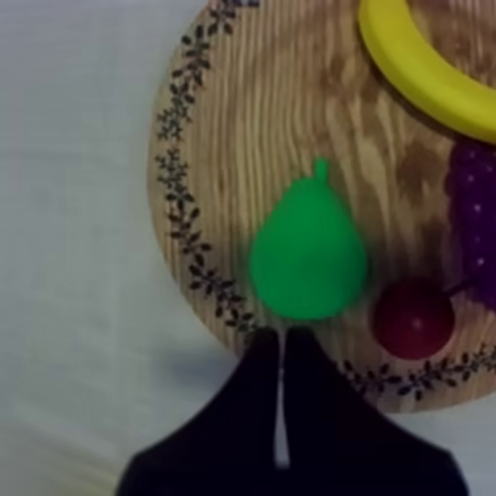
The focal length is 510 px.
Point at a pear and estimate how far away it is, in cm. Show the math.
Pixel: (308, 253)
Edge pixels: (278, 203), (332, 316)
Span in the image = √((332 − 278)² + (316 − 203)²) = 125 px
Real span ≈ 7.2 cm
Distance = focal length × real span ÷ span in the image = 510 × 7.2 ÷ 125 = 29.4 cm
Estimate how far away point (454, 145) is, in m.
0.31
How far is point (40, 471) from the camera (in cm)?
42.8
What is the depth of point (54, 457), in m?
0.42
